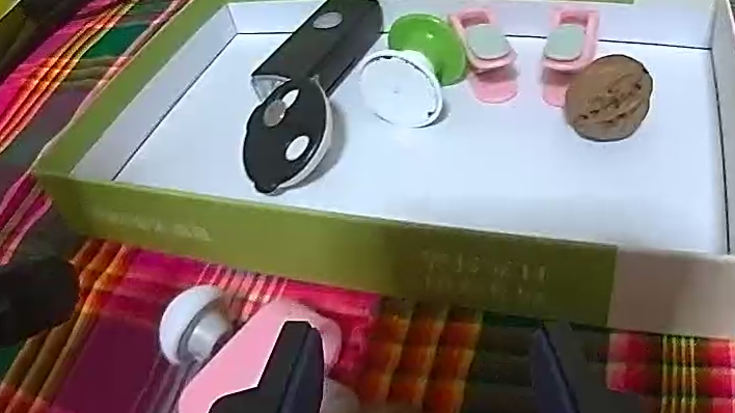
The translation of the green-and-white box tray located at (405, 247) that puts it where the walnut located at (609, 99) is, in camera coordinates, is 2.6 inches to the right, 1.8 inches up and 1.5 inches forward.
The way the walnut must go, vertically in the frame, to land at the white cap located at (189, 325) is down.
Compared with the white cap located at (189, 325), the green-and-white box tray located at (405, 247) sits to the right in the photo.
